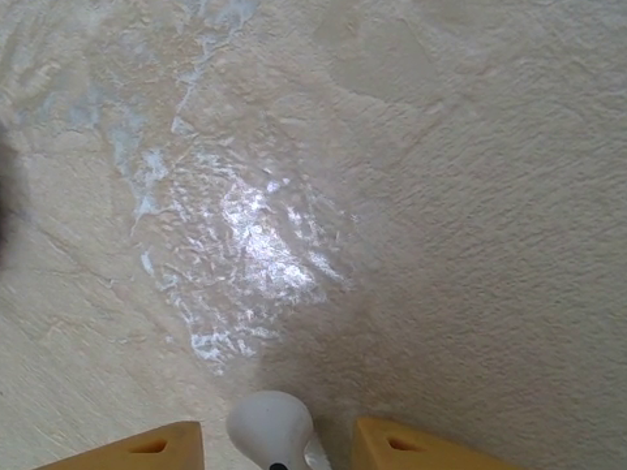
measured depth of the table seen at (447, 145) = 8.0 centimeters
the white earbud seen at (275, 449) depth from viewpoint = 8.5 centimeters
the spot at (540, 216) depth estimate = 7.6 centimeters
range the white earbud seen at (275, 449) to the spot at (502, 386) = 3.8 centimeters
est. distance the spot at (249, 451) to the spot at (559, 232) = 6.1 centimeters
